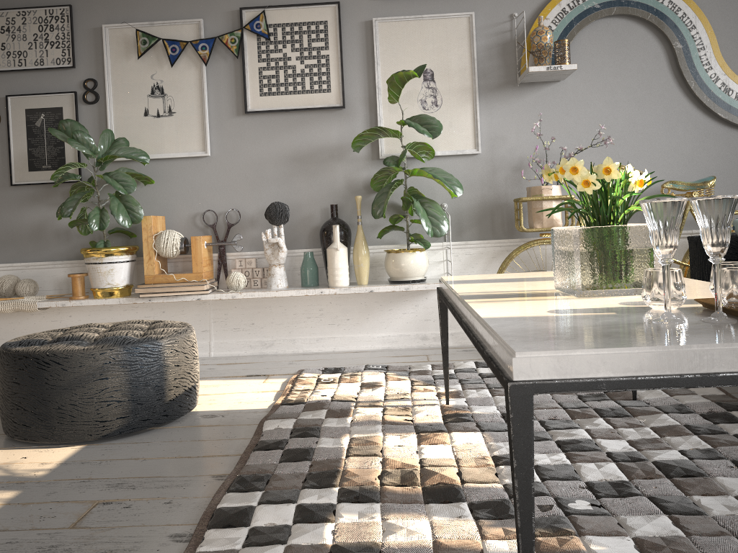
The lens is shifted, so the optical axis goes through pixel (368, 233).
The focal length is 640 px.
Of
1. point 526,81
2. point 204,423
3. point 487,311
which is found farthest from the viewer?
point 526,81

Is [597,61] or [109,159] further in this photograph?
[597,61]

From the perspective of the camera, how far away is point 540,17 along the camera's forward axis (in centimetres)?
352

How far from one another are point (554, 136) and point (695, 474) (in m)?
2.31

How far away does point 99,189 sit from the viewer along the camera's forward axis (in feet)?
11.4

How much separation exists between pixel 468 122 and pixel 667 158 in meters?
1.15

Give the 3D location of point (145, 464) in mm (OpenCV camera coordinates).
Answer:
(-700, 726, 2000)

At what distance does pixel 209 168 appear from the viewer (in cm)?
370

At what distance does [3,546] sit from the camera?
4.93 feet

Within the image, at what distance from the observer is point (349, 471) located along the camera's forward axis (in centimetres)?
179

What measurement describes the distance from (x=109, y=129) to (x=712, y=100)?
3341 mm

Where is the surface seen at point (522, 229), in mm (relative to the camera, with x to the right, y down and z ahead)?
(816, -19, 3399)

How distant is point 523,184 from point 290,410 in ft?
6.36

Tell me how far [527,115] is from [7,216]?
309cm

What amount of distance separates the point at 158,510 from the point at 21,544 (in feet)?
1.02

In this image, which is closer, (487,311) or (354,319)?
(487,311)

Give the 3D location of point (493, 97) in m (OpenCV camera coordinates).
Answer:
(0.71, -0.77, 3.64)

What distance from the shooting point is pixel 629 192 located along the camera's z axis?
5.33 ft

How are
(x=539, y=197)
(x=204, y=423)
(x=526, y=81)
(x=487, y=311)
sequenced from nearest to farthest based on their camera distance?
(x=487, y=311)
(x=204, y=423)
(x=539, y=197)
(x=526, y=81)

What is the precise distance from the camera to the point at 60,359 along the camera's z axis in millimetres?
2181

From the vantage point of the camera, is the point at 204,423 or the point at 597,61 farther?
the point at 597,61

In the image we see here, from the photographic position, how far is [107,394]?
2.21m

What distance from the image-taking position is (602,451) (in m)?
1.88
